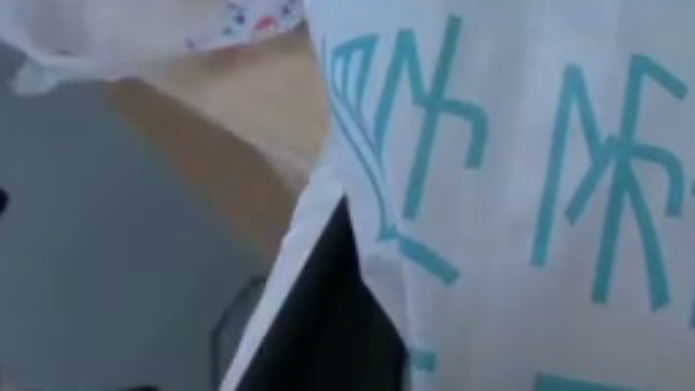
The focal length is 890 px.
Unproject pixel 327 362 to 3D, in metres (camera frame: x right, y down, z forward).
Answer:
(-0.002, 0.016, 0.088)

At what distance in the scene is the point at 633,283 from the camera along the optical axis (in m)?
0.074

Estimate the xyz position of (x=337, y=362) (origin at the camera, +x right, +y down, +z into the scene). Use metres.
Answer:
(-0.001, 0.016, 0.088)

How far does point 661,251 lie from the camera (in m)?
0.073

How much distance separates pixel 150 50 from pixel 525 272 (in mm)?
519

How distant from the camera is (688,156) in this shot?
73 mm

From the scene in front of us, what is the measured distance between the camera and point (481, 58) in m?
0.078

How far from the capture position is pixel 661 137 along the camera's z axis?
0.073 metres

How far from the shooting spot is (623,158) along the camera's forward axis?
0.074 m

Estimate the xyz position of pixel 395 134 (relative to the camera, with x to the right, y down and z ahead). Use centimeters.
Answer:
(0.4, -0.5, 8.1)

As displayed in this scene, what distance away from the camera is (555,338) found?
74 millimetres

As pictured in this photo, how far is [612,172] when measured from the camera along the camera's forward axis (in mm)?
74

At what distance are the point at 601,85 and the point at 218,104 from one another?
47.8 centimetres

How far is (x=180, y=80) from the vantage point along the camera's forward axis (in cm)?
58.5
